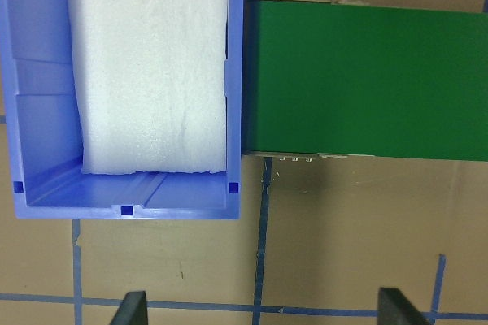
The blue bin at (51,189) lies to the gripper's left.
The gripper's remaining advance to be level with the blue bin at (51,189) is 216 millimetres.
